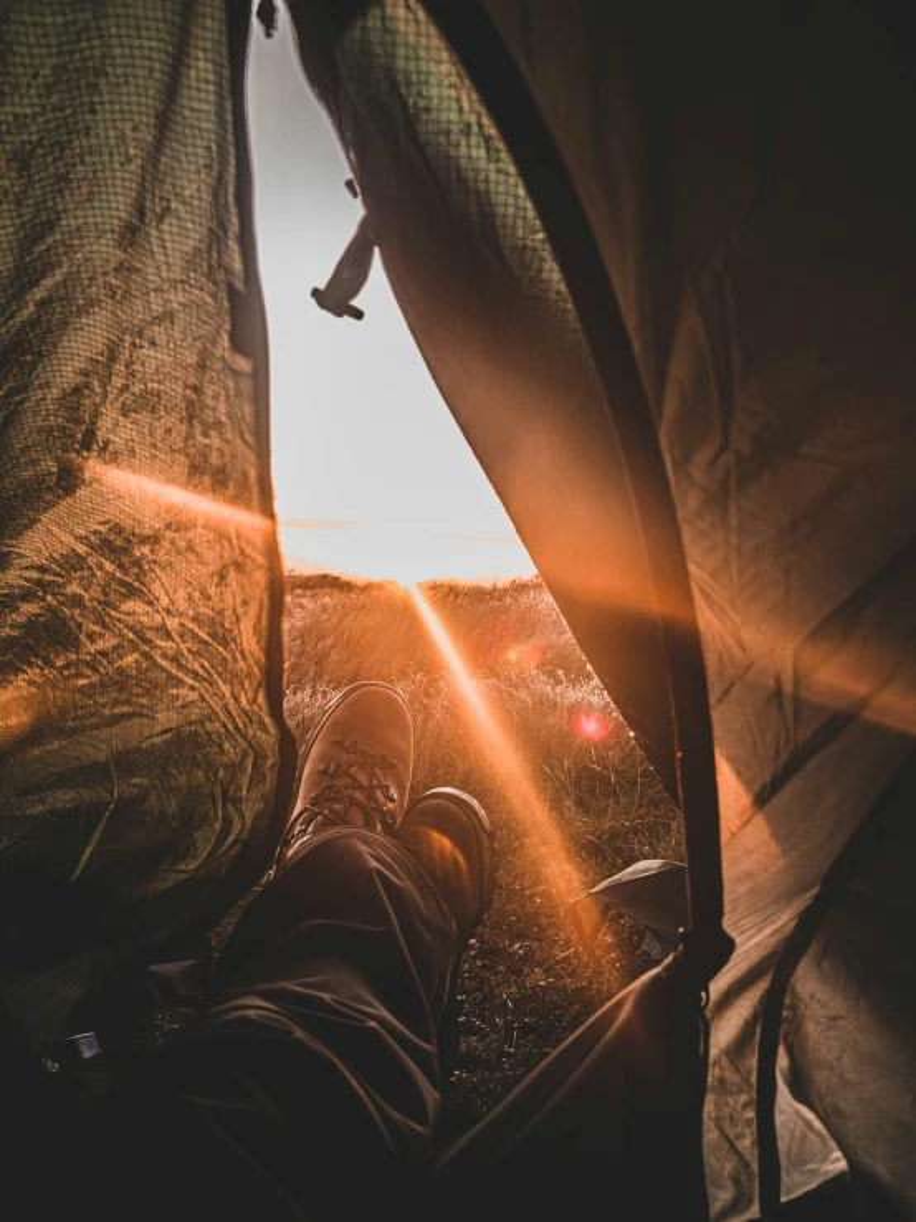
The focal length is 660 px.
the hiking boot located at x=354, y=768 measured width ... 114 millimetres
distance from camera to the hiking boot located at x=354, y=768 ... 672 millimetres
